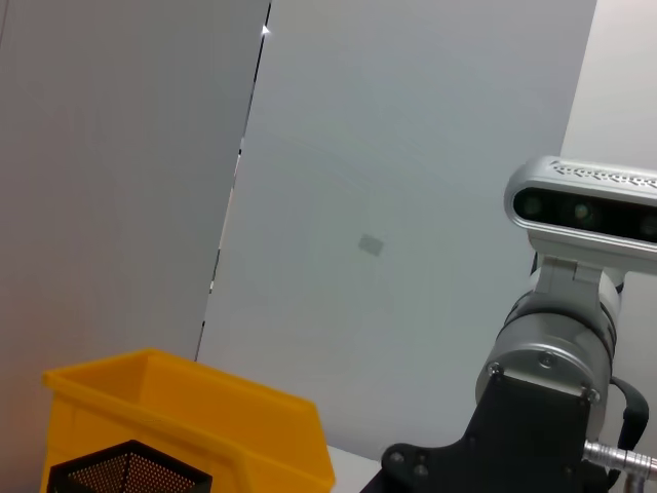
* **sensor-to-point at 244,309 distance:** 834 millimeters
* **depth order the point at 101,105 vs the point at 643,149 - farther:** The point at 643,149
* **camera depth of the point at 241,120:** 803 millimeters
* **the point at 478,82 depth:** 764 millimeters
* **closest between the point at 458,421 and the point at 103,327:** The point at 103,327
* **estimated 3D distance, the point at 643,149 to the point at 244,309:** 1893 millimeters
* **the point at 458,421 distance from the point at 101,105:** 562 millimeters
